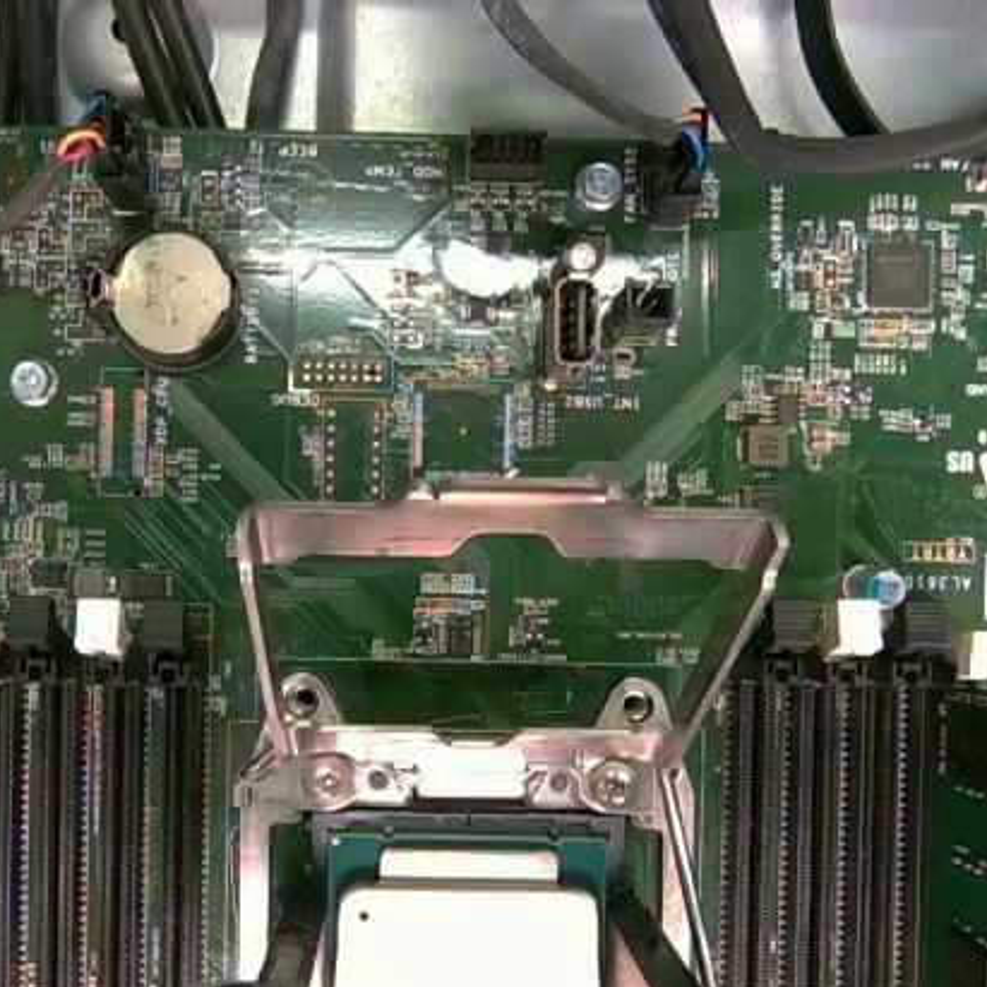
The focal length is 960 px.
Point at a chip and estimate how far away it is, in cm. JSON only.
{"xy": [901, 262], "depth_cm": 16.1}
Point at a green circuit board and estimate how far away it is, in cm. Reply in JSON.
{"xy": [822, 385], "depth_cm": 16.1}
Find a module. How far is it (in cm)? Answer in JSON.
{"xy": [918, 371], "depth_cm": 16.1}
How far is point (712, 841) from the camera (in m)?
0.158
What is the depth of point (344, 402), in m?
0.160
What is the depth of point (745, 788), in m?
0.158
